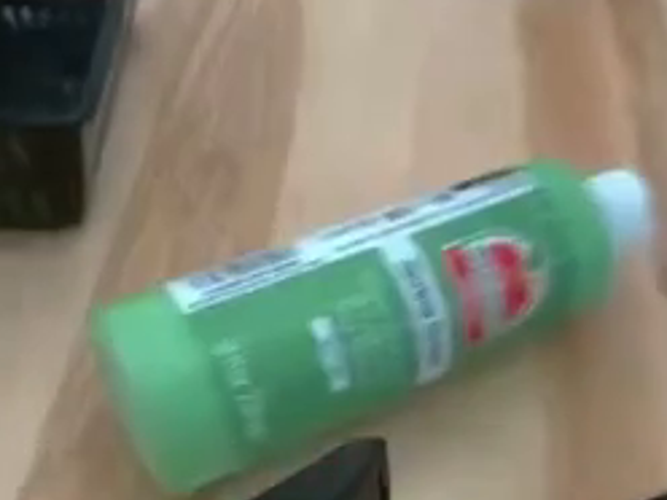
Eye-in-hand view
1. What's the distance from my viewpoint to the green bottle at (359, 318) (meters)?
0.215 meters.
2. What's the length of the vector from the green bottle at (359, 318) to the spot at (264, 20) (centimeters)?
20.5 centimeters.
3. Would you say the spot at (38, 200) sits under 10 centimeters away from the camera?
No.
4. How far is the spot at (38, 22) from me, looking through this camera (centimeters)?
36.9 centimeters.
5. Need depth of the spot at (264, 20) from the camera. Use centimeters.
38.5 centimeters.
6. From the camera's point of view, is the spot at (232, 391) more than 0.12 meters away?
Yes.
